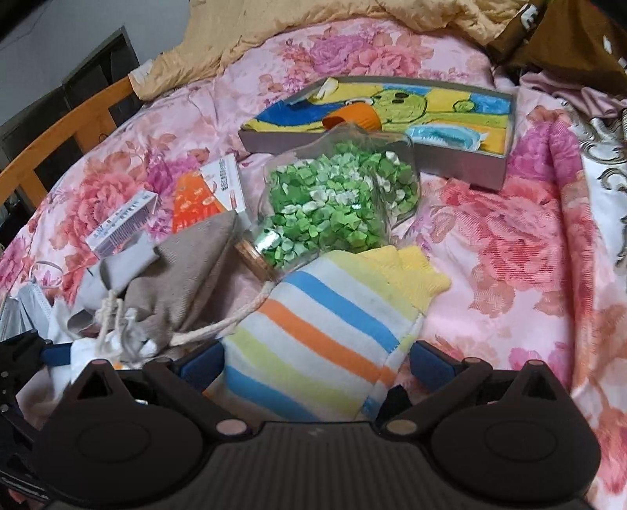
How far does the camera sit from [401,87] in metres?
0.425

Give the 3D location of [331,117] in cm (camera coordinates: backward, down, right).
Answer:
(-34.0, -20.1, 1.9)

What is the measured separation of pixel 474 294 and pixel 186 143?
1.595 feet

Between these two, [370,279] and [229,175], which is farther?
[229,175]

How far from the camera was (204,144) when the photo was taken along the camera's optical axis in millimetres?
438

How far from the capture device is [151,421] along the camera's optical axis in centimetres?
5.2

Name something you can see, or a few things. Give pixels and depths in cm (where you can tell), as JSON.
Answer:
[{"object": "wooden rail", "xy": [63, 137]}, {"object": "small white carton", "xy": [121, 223], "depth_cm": 30.0}, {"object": "cartoon towel", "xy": [392, 114], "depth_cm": 38.6}, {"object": "orange packet", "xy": [195, 204], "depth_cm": 27.2}, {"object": "striped sock", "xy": [325, 329], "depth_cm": 16.0}]

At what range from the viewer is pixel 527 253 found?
0.609 feet

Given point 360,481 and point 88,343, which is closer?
point 360,481

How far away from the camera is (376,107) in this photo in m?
0.411

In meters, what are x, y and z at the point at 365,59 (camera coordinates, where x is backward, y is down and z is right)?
(-0.469, -0.432, 0.098)

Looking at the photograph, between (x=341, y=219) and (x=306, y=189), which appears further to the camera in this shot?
(x=306, y=189)

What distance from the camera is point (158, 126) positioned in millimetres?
442

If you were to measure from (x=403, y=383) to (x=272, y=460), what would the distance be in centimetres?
13.1

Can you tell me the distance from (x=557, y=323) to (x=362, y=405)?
0.481ft

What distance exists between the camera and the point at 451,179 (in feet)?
0.820

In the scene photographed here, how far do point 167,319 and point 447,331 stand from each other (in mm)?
174

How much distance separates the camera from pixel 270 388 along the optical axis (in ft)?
0.444
